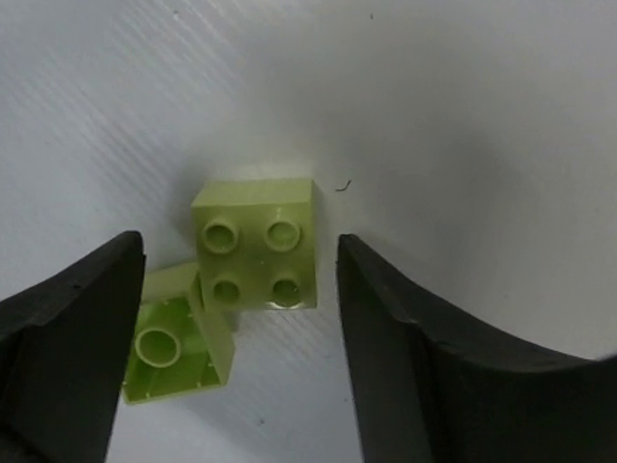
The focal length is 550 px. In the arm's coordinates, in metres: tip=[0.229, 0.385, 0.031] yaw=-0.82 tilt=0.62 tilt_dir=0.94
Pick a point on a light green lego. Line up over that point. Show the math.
Light green lego: at (254, 227)
Going straight down, the gripper lands at: (237, 246)
Offset right in the image ≈ 0.005 m
Offset up in the image ≈ 0.007 m
Image right, in the arm's axes = (cos(yaw), sin(yaw)) = (cos(-0.82), sin(-0.82)) = (0.682, -0.731)
Image up, in the arm's axes = (-sin(yaw), cos(yaw)) = (0.731, 0.682)
Move = offset right * image right + offset up * image up = 0.005 * (0.682, -0.731) + 0.007 * (0.731, 0.682) = (0.009, 0.001) m
Target = tip + move = (0.229, 0.385) + (0.009, 0.001) = (0.238, 0.386) m
Distance to move = sqrt(0.009^2 + 0.001^2) = 0.009 m
Lined up to begin with (within 0.02 m)? 0.009 < 0.02, so yes
